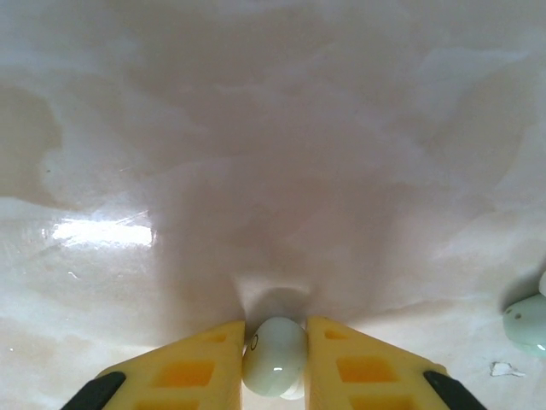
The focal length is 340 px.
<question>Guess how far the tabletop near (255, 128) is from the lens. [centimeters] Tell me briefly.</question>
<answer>In this image, the depth of the tabletop near (255, 128) is roughly 6.7 cm.</answer>
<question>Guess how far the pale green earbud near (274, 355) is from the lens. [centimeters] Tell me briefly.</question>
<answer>In this image, the depth of the pale green earbud near (274, 355) is roughly 7.9 cm.</answer>
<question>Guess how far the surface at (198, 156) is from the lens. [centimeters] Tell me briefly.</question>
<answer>In this image, the depth of the surface at (198, 156) is roughly 6.8 cm.</answer>
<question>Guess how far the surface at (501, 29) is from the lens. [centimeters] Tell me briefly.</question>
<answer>In this image, the depth of the surface at (501, 29) is roughly 6.3 cm.</answer>
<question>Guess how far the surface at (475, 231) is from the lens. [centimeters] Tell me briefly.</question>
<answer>In this image, the depth of the surface at (475, 231) is roughly 8.4 cm.</answer>
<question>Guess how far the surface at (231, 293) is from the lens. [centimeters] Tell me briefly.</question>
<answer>In this image, the depth of the surface at (231, 293) is roughly 8.6 cm.</answer>
